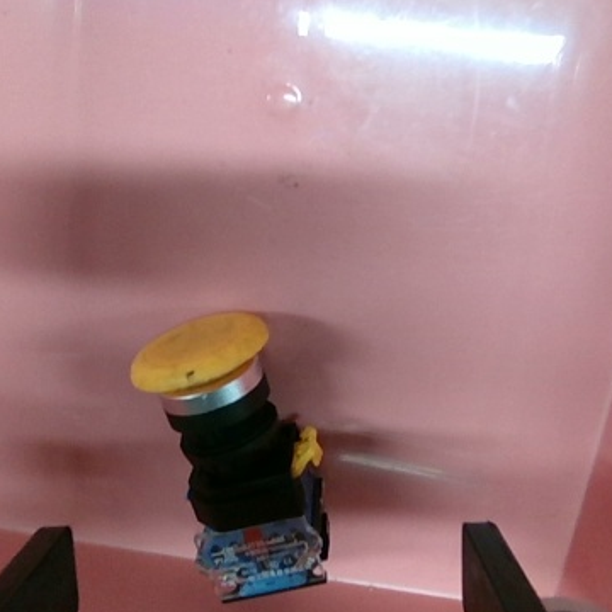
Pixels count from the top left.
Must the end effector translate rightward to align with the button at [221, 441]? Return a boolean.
false
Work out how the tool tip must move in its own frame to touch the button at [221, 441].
1.4 cm left; 2.0 cm up; 1.5 cm forward
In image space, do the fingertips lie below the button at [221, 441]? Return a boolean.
true
